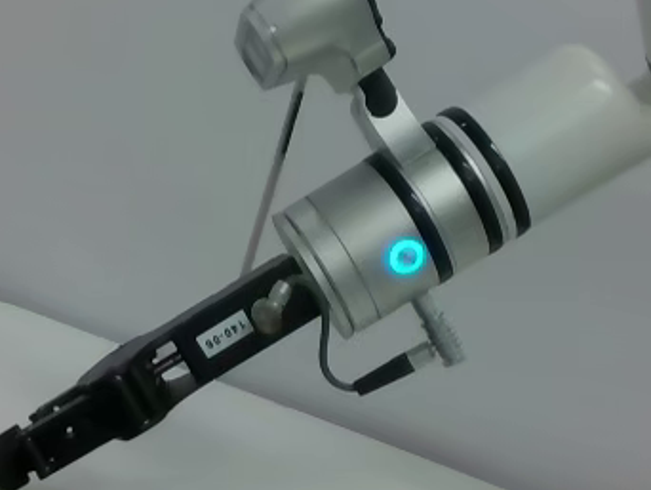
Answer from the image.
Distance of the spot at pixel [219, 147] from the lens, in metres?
~0.793 m

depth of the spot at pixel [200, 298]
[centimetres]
~80.6 cm

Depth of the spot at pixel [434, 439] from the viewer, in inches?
~30.8 in

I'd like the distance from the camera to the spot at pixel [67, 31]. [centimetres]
~80.3 cm

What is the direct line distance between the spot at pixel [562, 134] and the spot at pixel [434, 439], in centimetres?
~36.4 cm

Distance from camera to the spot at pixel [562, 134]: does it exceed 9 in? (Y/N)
Y

